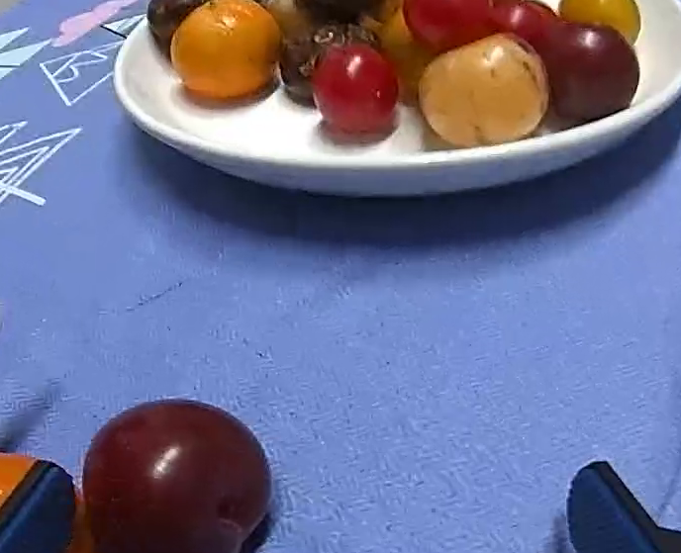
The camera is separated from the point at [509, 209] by 8in.
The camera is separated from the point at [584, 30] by 7in.
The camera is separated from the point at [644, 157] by 8in.
